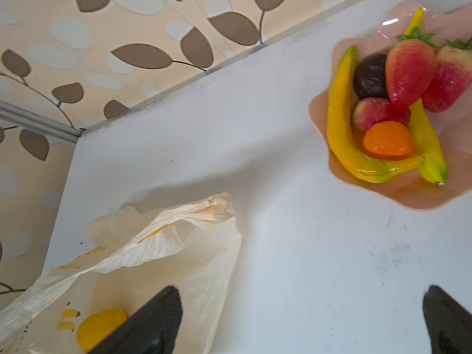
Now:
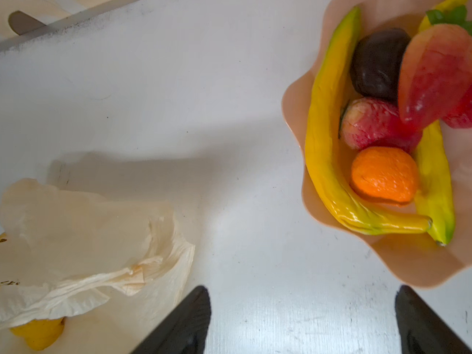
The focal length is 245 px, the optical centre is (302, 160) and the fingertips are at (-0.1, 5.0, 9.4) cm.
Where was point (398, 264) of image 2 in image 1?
[408, 201]
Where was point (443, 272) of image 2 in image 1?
[443, 200]
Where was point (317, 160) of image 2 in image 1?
[337, 137]
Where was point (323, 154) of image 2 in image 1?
[341, 132]
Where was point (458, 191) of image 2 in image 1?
[448, 153]
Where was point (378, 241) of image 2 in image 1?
[391, 191]
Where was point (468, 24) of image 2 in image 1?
[423, 38]
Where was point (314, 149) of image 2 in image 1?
[334, 131]
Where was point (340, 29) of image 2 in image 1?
[343, 59]
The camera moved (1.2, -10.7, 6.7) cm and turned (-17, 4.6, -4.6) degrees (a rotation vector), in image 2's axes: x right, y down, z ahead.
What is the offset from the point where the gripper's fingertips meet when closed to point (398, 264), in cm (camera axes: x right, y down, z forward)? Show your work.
In image 1: (408, 201)
Lens distortion: small
With the camera's turn undone = (408, 201) rotated by (17, -4.6, 4.6) degrees = (384, 135)
Shift in y = 135 − 264 = -129 px
Pixels from centre = 135 − 160 = -25 px
Depth = (focal length × move down − pixels from centre × move ahead) ÷ shift = (245 × (-10.7) − (-25) × 6.7) ÷ (-129) = (-2621.5 − (-167.5)) ÷ (-129) = -2454 ÷ (-129) = 19.0 cm
Right of the camera ≈ 7.5 cm
Down from the camera ≈ 7.5 cm
From the fingertips = (right, down, depth) − fingertips = (7.5, 7.5, 19.0) − (-0.1, 5.0, 9.4) = (7.6, 2.5, 9.6) cm
Would closing now pinch that exact spot? no
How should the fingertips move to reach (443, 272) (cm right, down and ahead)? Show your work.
In image 1: (443, 200)
Lens distortion: small
With the camera's turn undone = (443, 200) rotated by (17, -4.6, 4.6) degrees = (416, 137)
Shift in y = 137 − 272 = -135 px
Pixels from centre = 137 − 160 = -23 px
Depth = (focal length × move down − pixels from centre × move ahead) ÷ shift = (245 × (-10.7) − (-23) × 6.7) ÷ (-135) = (-2621.5 − (-154.1)) ÷ (-135) = -2467.4 ÷ (-135) = 18.3 cm
Right of the camera ≈ 10.5 cm
Down from the camera ≈ 7.8 cm
From the fingertips = (right, down, depth) − fingertips = (10.5, 7.8, 18.3) − (-0.1, 5.0, 9.4) = (10.6, 2.8, 8.9) cm
Would closing now pinch that exact spot? no
